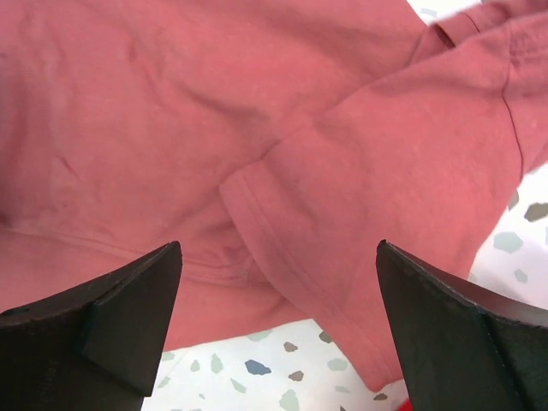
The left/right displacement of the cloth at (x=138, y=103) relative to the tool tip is 9.1 cm left.
